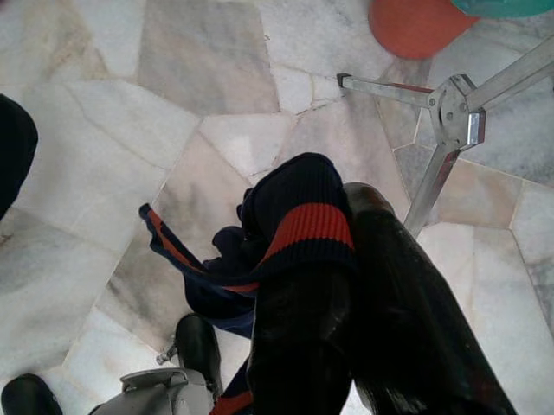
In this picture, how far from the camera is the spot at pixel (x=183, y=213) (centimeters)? It's 65.8 cm away.
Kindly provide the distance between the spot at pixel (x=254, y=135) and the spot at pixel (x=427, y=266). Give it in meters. I get 0.654 m.
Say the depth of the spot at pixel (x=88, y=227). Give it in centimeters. It's roughly 63.6 cm from the lens.
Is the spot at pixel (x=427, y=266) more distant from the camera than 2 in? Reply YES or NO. YES
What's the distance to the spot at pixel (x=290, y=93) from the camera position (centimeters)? I'd say 71.6 cm.
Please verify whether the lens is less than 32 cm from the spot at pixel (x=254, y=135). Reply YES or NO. NO
